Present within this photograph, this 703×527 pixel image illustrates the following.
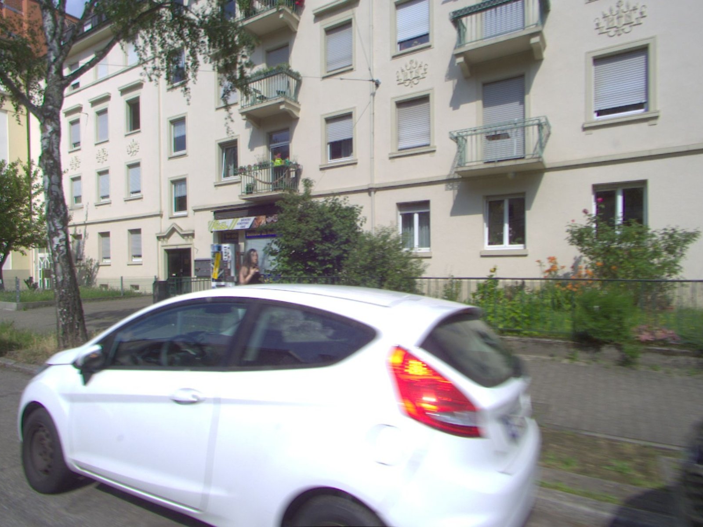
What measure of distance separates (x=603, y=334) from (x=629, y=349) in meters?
0.35

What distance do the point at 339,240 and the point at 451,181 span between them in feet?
16.6

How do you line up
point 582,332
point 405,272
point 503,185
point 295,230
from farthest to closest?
1. point 503,185
2. point 295,230
3. point 405,272
4. point 582,332

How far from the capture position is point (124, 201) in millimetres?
22560

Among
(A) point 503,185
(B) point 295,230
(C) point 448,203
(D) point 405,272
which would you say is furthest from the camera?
(C) point 448,203

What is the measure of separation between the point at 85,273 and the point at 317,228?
20.7m

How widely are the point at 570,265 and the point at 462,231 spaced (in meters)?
3.09

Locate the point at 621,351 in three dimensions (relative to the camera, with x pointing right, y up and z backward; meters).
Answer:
(3.77, -1.18, -6.08)

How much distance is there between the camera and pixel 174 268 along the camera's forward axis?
2112cm

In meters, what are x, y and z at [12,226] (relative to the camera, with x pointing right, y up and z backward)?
(-16.35, 1.73, -20.43)

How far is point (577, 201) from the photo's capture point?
11.7m

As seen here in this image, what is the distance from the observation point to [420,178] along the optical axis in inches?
550

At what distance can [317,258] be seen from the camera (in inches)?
394

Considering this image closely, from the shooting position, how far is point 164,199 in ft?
68.6

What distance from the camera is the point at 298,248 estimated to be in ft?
31.4

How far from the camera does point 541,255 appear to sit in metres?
12.1

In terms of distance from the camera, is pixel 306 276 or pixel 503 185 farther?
pixel 503 185

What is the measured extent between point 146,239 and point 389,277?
17.4 m

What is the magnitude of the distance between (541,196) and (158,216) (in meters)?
17.2

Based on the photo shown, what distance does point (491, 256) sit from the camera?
12.8m

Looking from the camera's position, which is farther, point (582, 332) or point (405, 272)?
point (405, 272)

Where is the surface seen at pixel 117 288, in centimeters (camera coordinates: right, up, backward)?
(-1255, -128, -2279)

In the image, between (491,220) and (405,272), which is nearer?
(405,272)
